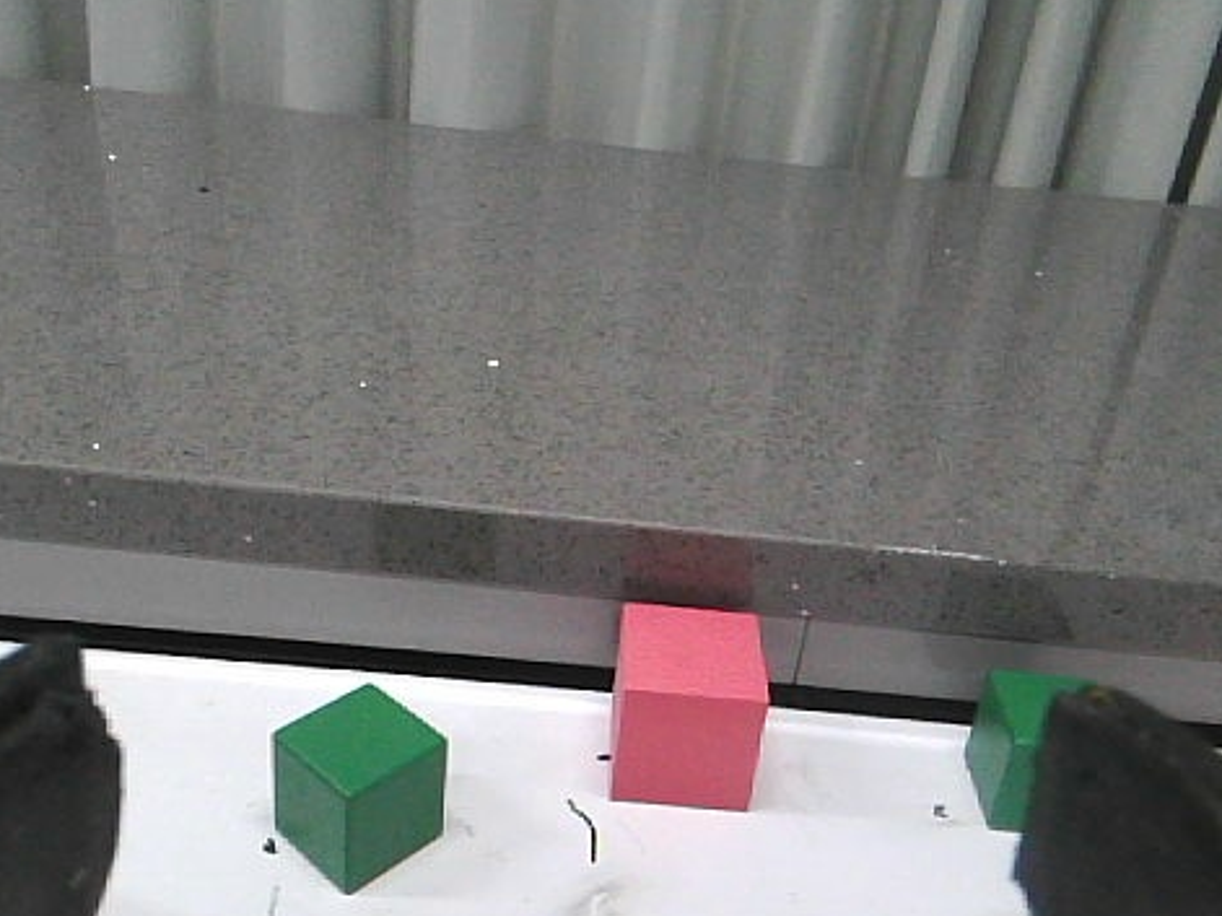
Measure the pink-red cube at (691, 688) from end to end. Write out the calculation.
Physical size ≈ 8.0 cm
Endpoints: (681, 802), (698, 611)
Size in pixels = √((698 - 681)² + (802 - 611)²) = 192 px
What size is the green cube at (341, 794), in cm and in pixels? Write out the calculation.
Physical size ≈ 7.1 cm
Endpoints: (284, 832), (435, 732)
Size in pixels = √((435 - 284)² + (832 - 732)²) = 181 px
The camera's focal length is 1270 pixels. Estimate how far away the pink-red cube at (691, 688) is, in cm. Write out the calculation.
Depth = focal length · physical size / size in pixels = 1270 · 8.0 / 192 = 52.9 cm
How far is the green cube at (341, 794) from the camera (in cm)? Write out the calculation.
Depth = focal length · physical size / size in pixels = 1270 · 7.1 / 181 = 49.8 cm
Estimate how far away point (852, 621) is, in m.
0.572
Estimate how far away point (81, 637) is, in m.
0.599
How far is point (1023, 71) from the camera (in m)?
1.090
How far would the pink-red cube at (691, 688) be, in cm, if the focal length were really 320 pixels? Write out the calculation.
Depth = focal length · physical size / size in pixels = 320 · 8.0 / 192 = 13.3 cm
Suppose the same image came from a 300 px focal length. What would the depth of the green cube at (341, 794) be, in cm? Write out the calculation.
Depth = focal length · physical size / size in pixels = 300 · 7.1 / 181 = 11.8 cm
